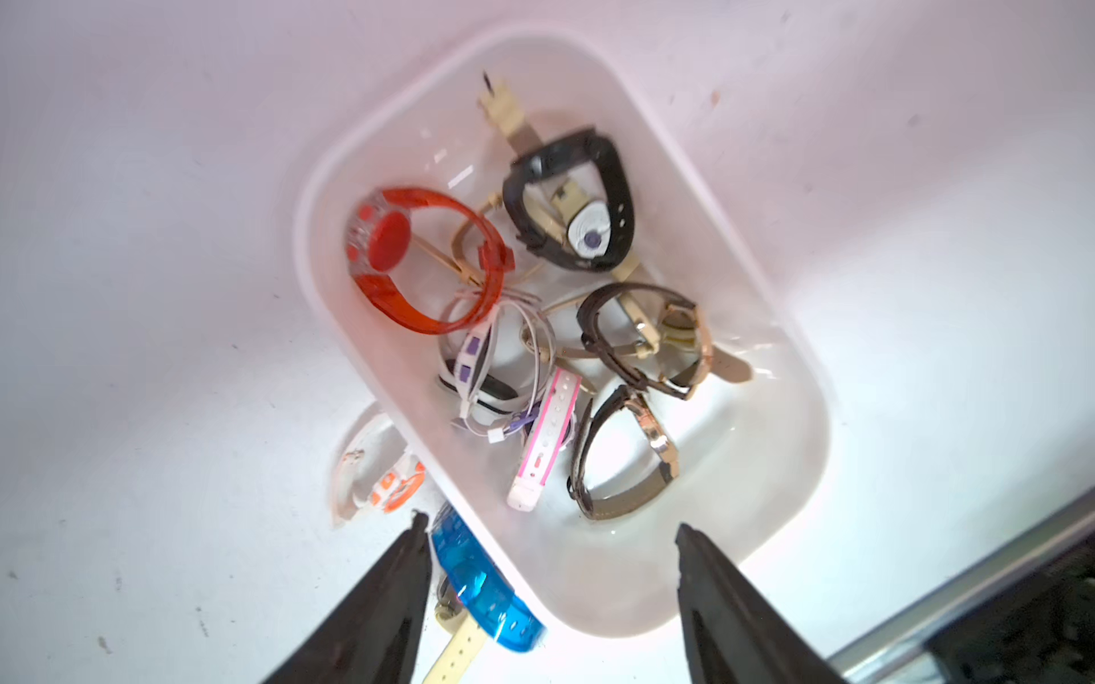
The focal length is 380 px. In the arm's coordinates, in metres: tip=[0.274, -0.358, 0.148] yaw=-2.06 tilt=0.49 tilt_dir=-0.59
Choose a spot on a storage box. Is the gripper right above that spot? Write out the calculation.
Storage box: at (759, 474)
Spot straight below the gripper: (538, 448)
Offset right in the picture ≈ 0.117 m
Offset up in the picture ≈ -0.015 m
Picture right, in the arm's axes = (cos(yaw), sin(yaw)) = (cos(-2.06), sin(-2.06)) = (-0.470, -0.883)
Picture up, in the arm's axes = (-sin(yaw), cos(yaw)) = (0.883, -0.470)
Move = offset right × picture right + offset up × picture up = 0.117 × (-0.470, -0.883) + (-0.015) × (0.883, -0.470) = (-0.068, -0.096) m
Goal = tip + move = (0.274, -0.358) + (-0.068, -0.096) = (0.206, -0.454) m
Length of the move = √((-0.068)² + (-0.096)²) = 0.118 m
Lined up (within 0.02 m)? 0.118 ≥ 0.02, so no
